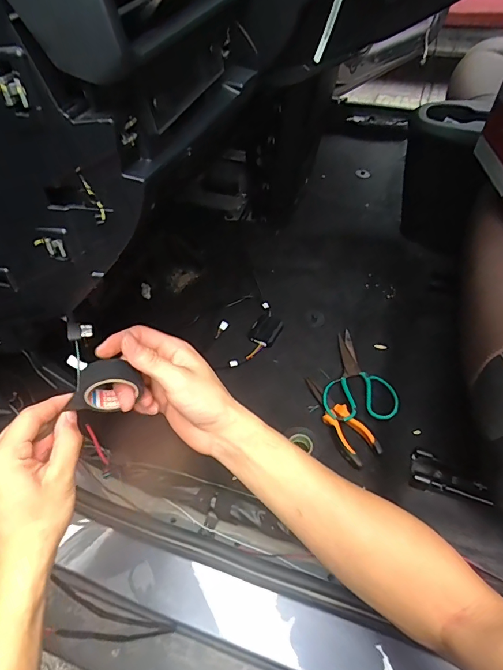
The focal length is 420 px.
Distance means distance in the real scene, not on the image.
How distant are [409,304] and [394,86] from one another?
207.5 centimetres

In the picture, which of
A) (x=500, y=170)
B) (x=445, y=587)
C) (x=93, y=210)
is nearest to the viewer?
(x=93, y=210)

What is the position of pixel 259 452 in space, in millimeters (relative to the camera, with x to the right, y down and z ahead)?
(7, 100, 359)

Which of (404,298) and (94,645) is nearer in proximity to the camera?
(94,645)

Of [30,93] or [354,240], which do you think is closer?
[30,93]

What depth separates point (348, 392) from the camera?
0.711 metres

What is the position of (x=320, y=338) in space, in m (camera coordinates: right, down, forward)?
(0.134, 0.007, 0.818)

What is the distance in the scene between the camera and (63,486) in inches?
12.73

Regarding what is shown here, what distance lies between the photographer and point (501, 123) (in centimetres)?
50.7

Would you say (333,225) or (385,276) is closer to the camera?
(385,276)

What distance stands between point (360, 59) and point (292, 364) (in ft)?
4.576

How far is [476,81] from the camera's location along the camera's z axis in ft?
3.291

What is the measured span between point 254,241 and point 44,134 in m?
0.696

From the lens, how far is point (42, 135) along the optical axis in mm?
216

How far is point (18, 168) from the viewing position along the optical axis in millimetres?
235

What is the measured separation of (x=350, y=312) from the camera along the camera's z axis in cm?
86.1

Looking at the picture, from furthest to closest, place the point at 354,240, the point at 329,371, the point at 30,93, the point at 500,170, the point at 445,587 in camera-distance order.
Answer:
1. the point at 354,240
2. the point at 329,371
3. the point at 500,170
4. the point at 445,587
5. the point at 30,93

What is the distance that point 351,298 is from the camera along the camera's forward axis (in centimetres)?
88.8

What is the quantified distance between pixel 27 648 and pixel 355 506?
0.831ft

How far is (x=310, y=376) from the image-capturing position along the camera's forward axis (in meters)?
0.755

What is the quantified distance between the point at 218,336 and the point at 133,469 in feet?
1.033

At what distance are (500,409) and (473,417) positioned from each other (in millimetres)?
41

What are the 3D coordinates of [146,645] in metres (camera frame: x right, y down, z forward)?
(-0.133, 0.394, 0.536)
